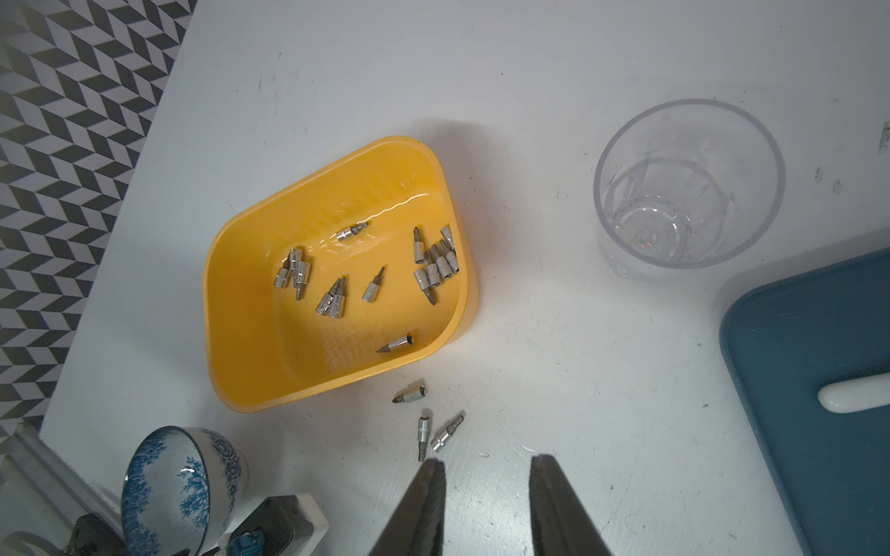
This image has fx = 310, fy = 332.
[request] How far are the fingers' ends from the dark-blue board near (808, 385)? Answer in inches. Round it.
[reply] 10 in
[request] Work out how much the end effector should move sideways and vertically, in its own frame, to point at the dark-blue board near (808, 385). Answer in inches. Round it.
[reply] Right by 9 in; down by 2 in
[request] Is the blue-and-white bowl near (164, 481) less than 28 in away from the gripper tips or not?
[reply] Yep
